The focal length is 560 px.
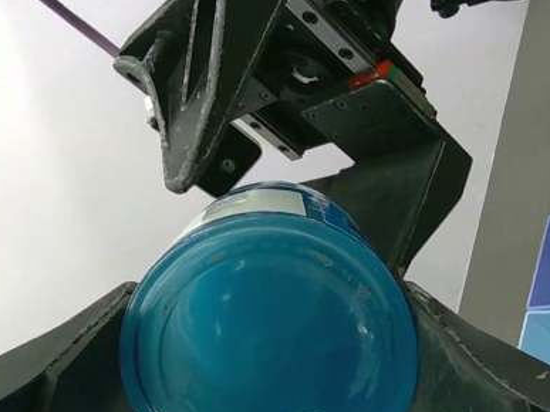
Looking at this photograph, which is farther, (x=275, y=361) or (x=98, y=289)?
(x=98, y=289)

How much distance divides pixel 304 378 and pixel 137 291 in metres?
0.041

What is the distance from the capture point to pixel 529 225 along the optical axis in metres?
0.548

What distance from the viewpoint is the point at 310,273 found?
117mm

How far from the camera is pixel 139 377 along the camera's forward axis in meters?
0.118

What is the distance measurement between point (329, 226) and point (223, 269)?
24 mm

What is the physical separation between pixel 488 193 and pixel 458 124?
0.297ft

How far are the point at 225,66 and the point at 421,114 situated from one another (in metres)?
0.088

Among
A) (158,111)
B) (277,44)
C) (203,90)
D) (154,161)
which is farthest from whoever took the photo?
(154,161)

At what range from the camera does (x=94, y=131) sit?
0.561 meters

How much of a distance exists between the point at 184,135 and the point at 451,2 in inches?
5.85

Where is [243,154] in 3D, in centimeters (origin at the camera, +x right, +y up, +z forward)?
(-1.8, 3.0, 31.9)

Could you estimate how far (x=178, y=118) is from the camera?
7.32 inches

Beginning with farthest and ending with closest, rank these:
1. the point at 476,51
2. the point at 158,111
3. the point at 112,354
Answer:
the point at 476,51, the point at 158,111, the point at 112,354

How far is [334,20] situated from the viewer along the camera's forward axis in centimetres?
20.7

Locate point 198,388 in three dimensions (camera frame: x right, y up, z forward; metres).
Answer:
(-0.017, -0.040, 0.118)

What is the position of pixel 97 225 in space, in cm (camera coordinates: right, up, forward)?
(-17.4, -1.9, 54.0)

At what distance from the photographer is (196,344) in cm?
11.8

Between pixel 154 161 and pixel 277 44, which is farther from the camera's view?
pixel 154 161

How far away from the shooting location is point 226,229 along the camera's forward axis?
0.116 metres

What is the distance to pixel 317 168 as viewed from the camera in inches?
24.20

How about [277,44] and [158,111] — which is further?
[277,44]

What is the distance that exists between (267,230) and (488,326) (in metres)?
0.495
